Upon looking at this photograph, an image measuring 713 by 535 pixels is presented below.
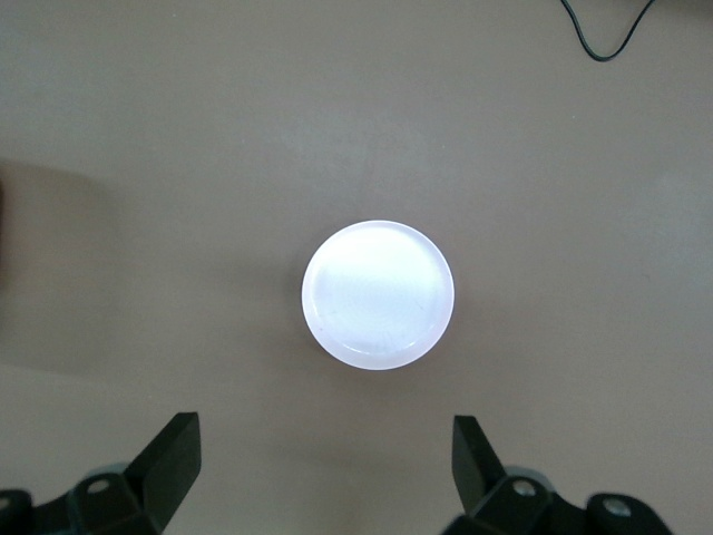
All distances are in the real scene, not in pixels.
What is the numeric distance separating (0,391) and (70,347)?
0.114 metres

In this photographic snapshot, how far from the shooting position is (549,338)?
551 millimetres

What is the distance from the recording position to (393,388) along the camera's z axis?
0.559 metres

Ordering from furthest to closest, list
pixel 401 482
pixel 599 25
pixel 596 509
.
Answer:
pixel 401 482 → pixel 599 25 → pixel 596 509

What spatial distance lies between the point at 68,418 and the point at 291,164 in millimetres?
444

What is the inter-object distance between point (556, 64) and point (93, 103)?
1.817ft

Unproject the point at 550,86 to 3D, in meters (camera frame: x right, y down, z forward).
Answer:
(0.228, -0.218, 0.510)

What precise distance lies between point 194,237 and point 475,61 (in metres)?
0.399

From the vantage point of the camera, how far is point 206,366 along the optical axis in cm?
55.5

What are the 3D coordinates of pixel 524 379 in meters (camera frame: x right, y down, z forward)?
(0.214, 0.143, 0.558)

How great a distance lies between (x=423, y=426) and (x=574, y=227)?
1.041 ft

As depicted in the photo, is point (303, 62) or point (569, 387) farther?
point (569, 387)

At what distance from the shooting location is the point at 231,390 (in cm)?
55.9

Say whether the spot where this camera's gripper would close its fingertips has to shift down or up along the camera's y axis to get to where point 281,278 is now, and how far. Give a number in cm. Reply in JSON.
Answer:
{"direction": "up", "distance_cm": 4.9}

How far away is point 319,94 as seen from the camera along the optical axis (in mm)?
510

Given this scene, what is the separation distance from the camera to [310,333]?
0.550m

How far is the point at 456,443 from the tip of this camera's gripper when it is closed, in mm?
48

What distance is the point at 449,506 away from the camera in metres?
0.581

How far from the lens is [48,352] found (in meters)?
0.551

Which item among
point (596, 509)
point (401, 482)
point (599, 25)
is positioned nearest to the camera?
point (596, 509)

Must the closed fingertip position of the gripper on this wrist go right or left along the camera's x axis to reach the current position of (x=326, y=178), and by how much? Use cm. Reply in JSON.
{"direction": "left", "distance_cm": 2.8}

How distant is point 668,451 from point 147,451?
0.682 m

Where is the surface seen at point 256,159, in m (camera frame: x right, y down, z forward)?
(-0.124, -0.132, 0.520)

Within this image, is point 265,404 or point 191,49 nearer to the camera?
point 191,49

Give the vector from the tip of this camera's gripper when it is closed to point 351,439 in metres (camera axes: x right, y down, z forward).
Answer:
(0.000, 0.165, 0.405)

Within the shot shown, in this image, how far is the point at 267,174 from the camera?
0.523m
